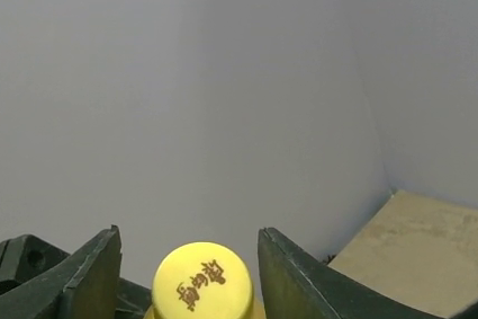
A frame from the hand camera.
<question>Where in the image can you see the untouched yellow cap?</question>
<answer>[203, 288]</answer>
